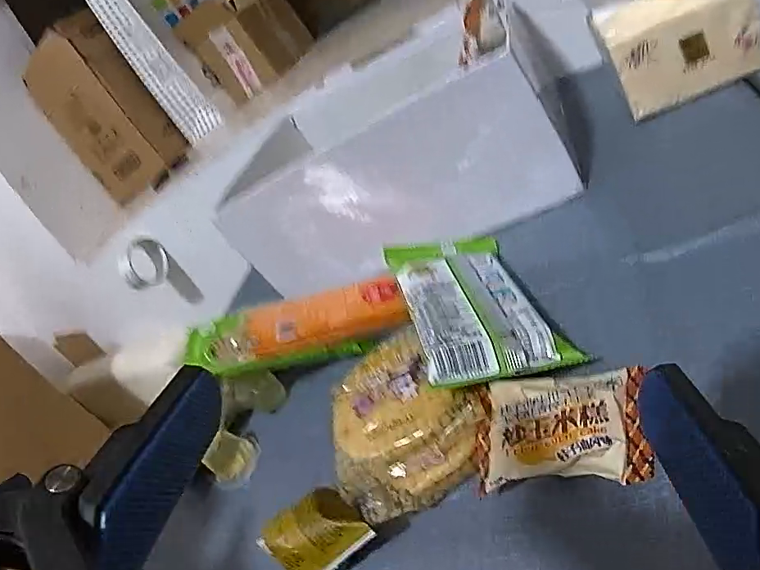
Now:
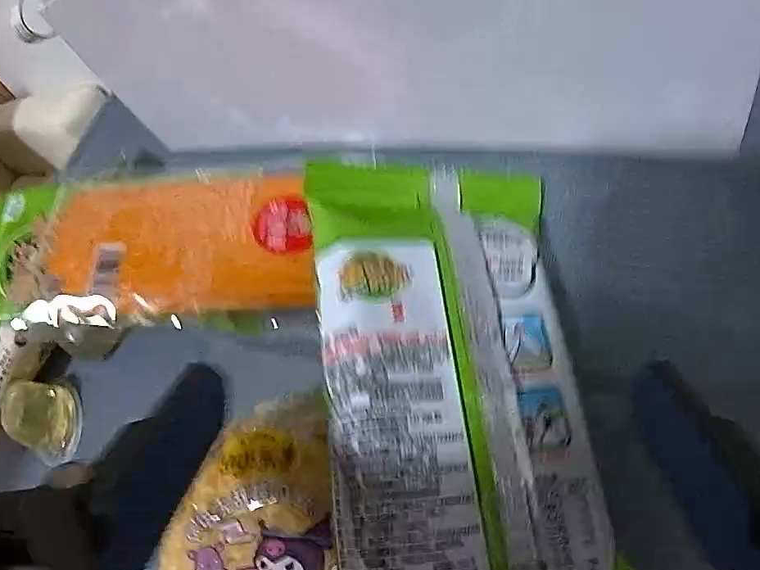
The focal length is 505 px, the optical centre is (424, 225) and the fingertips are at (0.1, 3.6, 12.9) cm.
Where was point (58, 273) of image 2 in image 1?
[255, 338]
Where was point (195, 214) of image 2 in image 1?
[330, 299]
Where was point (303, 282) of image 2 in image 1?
[392, 311]
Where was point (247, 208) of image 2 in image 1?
[357, 292]
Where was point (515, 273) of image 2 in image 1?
[483, 262]
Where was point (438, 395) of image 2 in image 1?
[455, 294]
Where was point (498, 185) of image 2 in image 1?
[472, 242]
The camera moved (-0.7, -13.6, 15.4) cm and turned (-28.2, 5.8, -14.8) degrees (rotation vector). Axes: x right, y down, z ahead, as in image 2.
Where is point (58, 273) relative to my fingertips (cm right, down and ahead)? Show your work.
In image 1: (255, 338)
Lens distortion: large, but it has little effect on this depth
Corrected for the turn = (255, 338) rotated by (28.2, -5.8, 14.8) degrees = (197, 27)
Parallax in y = 27 - 273 = -246 px
Pixels from centre = 27 - 225 = -198 px
Depth = (focal length * move down - pixels from centre * move ahead) / parallax = (505 * (-13.6) - (-198) * 15.4) / (-246) = (-6868 - (-3049.2)) / (-246) = -3818.8 / (-246) = 15.5 cm
Right of the camera: about -13.9 cm
Down from the camera: about 1.8 cm
From the fingertips = (right, down, depth) - fingertips = (-13.9, 1.8, 15.5) - (0.1, 3.6, 12.9) = (-14.0, -1.8, 2.6) cm
Between the fingers? no
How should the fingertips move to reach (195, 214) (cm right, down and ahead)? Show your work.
In image 1: (330, 299)
Lens distortion: large, but it has little effect on this depth
Corrected for the turn = (330, 299) rotated by (28.2, -5.8, 14.8) degrees = (284, 6)
Parallax in y = 6 - 214 = -208 px
Pixels from centre = 6 - 225 = -219 px
Depth = (focal length * move down - pixels from centre * move ahead) / parallax = (505 * (-13.6) - (-219) * 15.4) / (-208) = (-6868 - (-3372.6)) / (-208) = -3495.4 / (-208) = 16.8 cm
Right of the camera: about -8.2 cm
Down from the camera: about -0.4 cm
From the fingertips = (right, down, depth) - fingertips = (-8.2, -0.4, 16.8) - (0.1, 3.6, 12.9) = (-8.3, -4.0, 3.9) cm
Between the fingers? no
